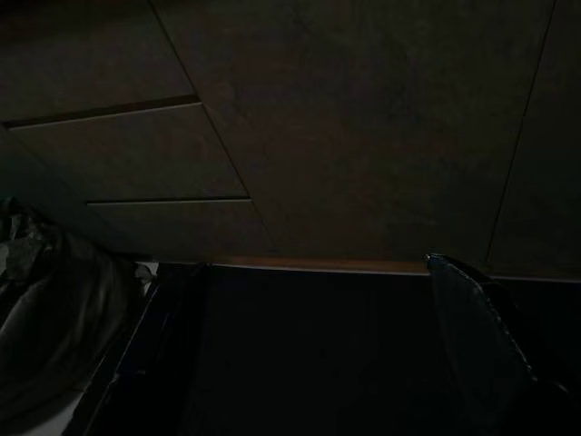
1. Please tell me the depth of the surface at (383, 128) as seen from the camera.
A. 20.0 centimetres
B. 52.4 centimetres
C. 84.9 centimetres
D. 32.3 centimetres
B.
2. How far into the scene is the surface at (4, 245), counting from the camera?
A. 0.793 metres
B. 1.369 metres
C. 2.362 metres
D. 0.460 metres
A.
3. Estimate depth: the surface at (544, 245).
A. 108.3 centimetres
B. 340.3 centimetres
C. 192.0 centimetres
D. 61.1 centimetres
D.
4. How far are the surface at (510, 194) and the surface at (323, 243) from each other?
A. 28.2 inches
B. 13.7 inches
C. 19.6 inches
B.
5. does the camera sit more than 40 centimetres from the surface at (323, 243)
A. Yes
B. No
A.
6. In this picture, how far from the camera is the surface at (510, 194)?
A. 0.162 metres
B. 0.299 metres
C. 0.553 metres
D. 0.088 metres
C.
